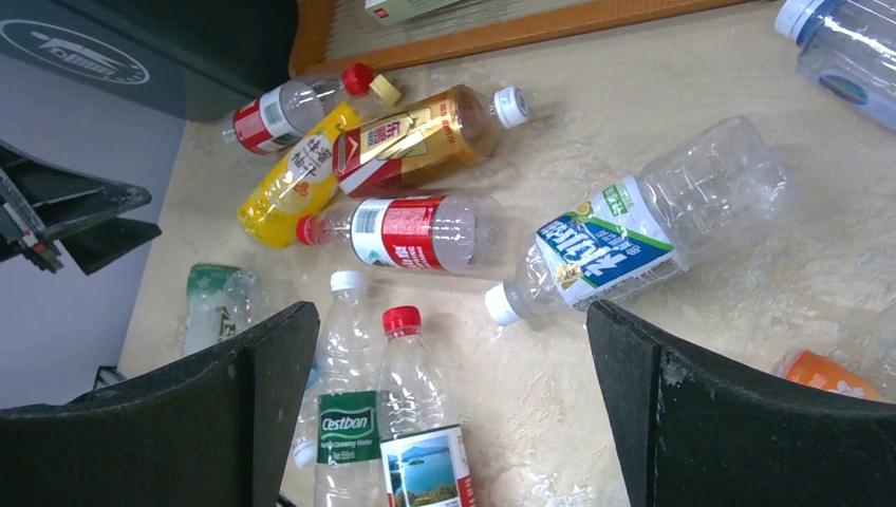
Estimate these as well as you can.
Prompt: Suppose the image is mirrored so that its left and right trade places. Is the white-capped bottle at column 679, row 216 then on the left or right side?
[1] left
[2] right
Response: 1

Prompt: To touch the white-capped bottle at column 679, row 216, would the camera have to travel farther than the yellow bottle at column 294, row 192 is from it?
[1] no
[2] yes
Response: 1

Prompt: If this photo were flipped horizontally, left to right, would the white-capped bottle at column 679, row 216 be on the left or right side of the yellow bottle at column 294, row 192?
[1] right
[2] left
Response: 2

